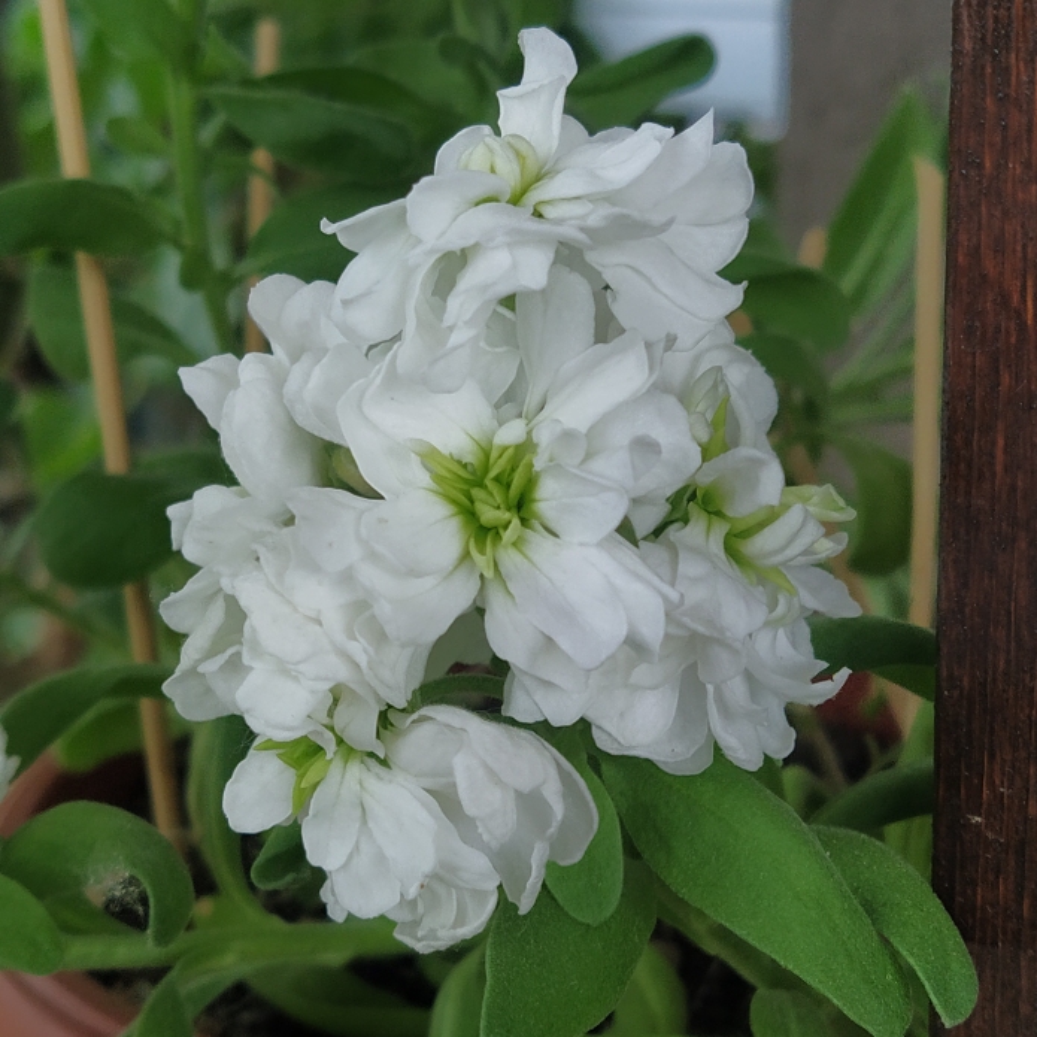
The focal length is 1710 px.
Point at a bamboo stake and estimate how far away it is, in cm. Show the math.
Pixel: (927, 408)
Opposite edges: (909, 730), (931, 166)
Size in pixels = sqrt((931 - 909)^2 + (730 - 166)^2) = 564 px
True size: about 8.6 cm
Depth = focal length * true size / size in pixels = 1710 * 8.6 / 564 = 26.1 cm
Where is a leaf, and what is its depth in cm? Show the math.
Pixel: (882, 206)
Opposite edges: (851, 303), (918, 94)
Size in pixels = sqrt((918 - 851)^2 + (303 - 94)^2) = 219 px
True size: about 4.1 cm
Depth = focal length * true size / size in pixels = 1710 * 4.1 / 219 = 32.0 cm
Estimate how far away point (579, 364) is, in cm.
18.3
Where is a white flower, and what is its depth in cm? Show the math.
Pixel: (548, 211)
Opposite edges: (345, 270), (751, 184)
Size in pixels = sqrt((751 - 345)^2 + (270 - 184)^2) = 415 px
True size: about 4.6 cm
Depth = focal length * true size / size in pixels = 1710 * 4.6 / 415 = 19.0 cm
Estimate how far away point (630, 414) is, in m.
0.18
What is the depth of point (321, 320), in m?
0.20
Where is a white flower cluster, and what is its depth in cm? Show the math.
Pixel: (506, 506)
Opposite edges: (364, 916), (625, 133)
Size in pixels = sqrt((625 - 364)^2 + (916 - 133)^2) = 825 px
True size: about 9.1 cm
Depth = focal length * true size / size in pixels = 1710 * 9.1 / 825 = 18.9 cm
